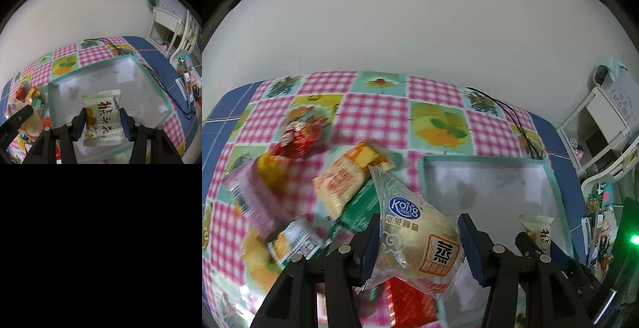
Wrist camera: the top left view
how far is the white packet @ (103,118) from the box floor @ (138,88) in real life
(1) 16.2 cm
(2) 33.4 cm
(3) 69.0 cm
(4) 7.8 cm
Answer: 1
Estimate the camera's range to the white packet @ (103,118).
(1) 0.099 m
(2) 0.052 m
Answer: 1
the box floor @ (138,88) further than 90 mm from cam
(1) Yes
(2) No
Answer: 1
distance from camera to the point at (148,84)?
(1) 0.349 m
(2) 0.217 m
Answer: 2
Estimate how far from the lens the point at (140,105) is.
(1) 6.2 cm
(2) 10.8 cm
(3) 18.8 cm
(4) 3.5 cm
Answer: 3
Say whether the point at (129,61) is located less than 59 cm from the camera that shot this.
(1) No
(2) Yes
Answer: 2
